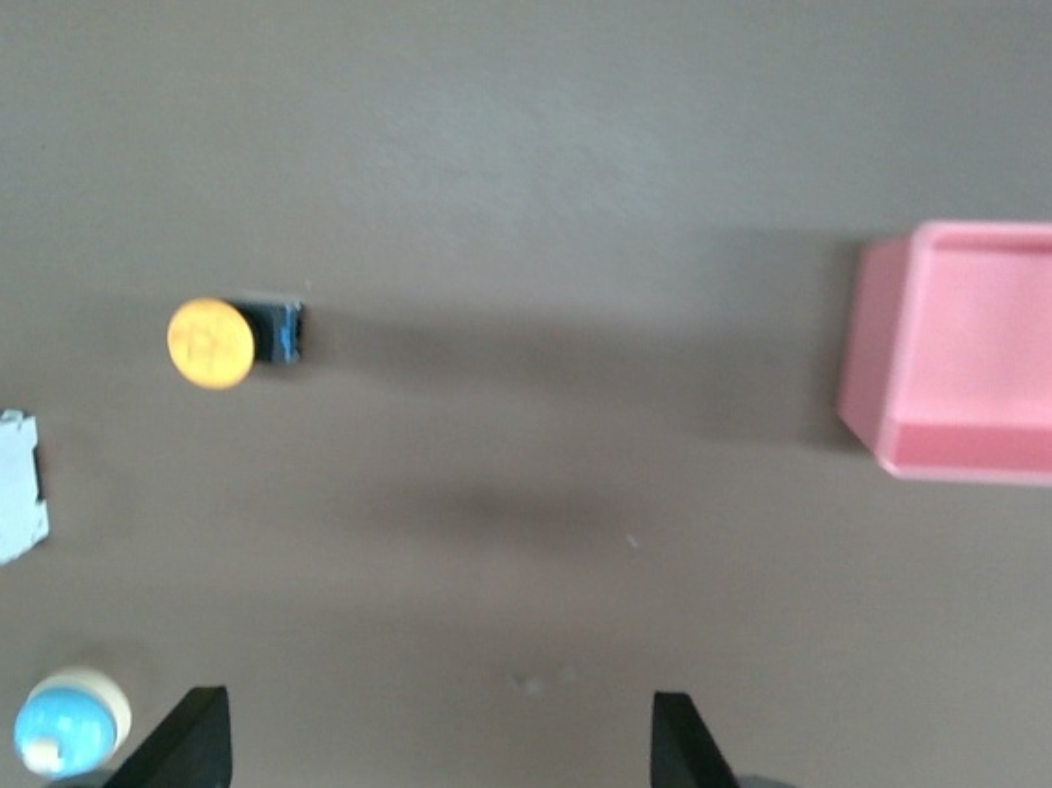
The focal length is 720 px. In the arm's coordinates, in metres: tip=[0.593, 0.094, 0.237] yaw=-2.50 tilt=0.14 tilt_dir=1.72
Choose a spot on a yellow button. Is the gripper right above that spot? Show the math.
Yellow button: pixel (212, 342)
Where the gripper would land: (501, 450)
Gap right in the picture ≈ -0.123 m
Gap up in the picture ≈ 0.068 m
Picture right, in the arm's axes = (cos(yaw), sin(yaw)) = (cos(-2.50), sin(-2.50)) = (-0.801, -0.598)
Picture up, in the arm's axes = (-sin(yaw), cos(yaw)) = (0.598, -0.801)
Move = gap right · picture right + gap up · picture up = -0.123 · (-0.801, -0.598) + 0.068 · (0.598, -0.801) = (0.139, 0.019) m
Target = tip + move = (0.593, 0.094) + (0.139, 0.019) = (0.732, 0.113) m
Length of the move = √(0.139² + 0.019²) = 0.140 m
Lined up (within 0.02 m)? 0.140 ≥ 0.02, so no
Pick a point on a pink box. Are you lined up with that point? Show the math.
Pink box: pixel (963, 376)
Where the gripper would land: (501, 450)
Gap right in the picture ≈ 0.242 m
Gap up in the picture ≈ 0.041 m
Picture right, in the arm's axes = (cos(yaw), sin(yaw)) = (cos(-2.50), sin(-2.50)) = (-0.801, -0.598)
Picture up, in the arm's axes = (-sin(yaw), cos(yaw)) = (0.598, -0.801)
Move = gap right · picture right + gap up · picture up = 0.242 · (-0.801, -0.598) + 0.041 · (0.598, -0.801) = (-0.169, -0.178) m
Target = tip + move = (0.593, 0.094) + (-0.169, -0.178) = (0.424, -0.084) m
Length of the move = √((-0.169)² + (-0.178)²) = 0.245 m
Lined up (within 0.02 m)? 0.245 ≥ 0.02, so no
